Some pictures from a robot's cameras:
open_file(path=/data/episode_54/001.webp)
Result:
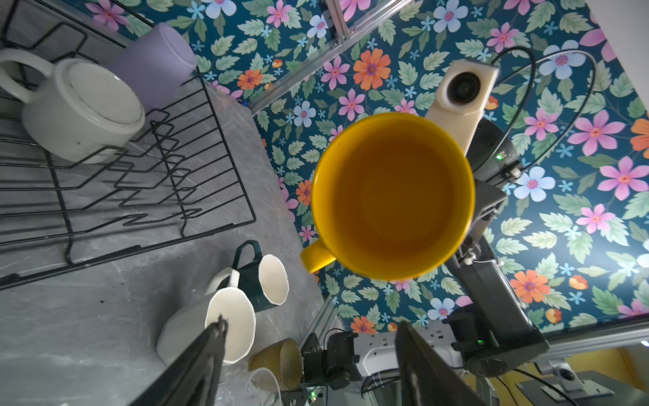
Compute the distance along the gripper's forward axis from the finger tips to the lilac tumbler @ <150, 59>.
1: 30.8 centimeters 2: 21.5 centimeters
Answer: 1
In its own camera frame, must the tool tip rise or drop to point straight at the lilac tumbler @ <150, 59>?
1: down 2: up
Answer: 2
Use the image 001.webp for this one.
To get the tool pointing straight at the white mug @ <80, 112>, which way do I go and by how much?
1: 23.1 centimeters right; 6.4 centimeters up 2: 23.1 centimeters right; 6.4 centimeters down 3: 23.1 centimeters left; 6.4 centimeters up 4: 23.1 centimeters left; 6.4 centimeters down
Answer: 3
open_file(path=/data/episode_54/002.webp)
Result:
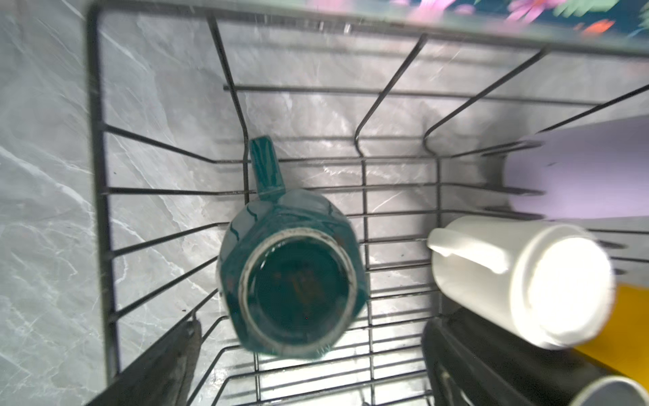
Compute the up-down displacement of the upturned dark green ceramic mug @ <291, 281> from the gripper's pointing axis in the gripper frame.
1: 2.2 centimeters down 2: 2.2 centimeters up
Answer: 2
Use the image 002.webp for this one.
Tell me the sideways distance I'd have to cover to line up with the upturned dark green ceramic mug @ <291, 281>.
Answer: 0.7 centimeters left
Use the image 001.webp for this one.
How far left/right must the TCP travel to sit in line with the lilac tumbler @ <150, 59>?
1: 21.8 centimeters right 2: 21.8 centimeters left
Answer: 2
